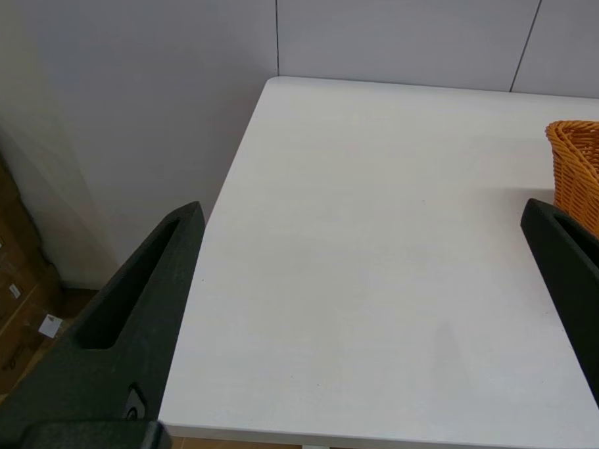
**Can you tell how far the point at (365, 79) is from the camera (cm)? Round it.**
72 cm

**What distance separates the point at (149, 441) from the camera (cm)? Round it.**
6 cm

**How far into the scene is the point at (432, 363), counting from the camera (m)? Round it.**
0.32 m

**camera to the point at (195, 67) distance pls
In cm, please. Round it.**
74 cm

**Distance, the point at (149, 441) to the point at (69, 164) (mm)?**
1030 mm

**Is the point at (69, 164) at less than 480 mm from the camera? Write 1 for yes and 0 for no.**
0

